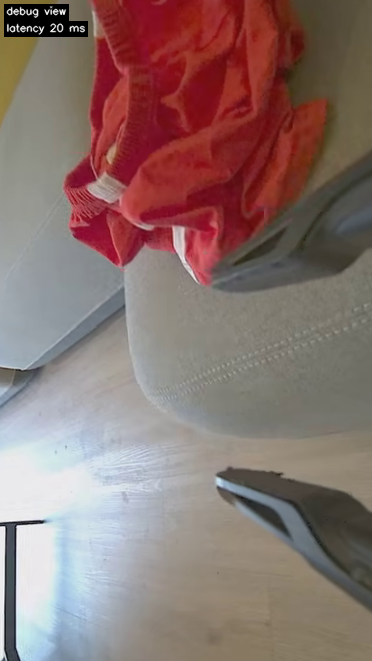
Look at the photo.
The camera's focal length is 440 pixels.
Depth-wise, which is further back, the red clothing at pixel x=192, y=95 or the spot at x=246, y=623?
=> the spot at x=246, y=623
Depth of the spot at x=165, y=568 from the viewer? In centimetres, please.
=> 88.1 centimeters
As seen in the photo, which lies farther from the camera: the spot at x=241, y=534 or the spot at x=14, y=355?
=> the spot at x=14, y=355
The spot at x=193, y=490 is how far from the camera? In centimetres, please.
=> 85.4 centimeters
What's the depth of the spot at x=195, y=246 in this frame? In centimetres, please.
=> 29.1 centimeters
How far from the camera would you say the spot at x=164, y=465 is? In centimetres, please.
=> 93.9 centimeters
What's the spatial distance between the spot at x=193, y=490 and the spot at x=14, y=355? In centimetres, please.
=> 79.0 centimeters
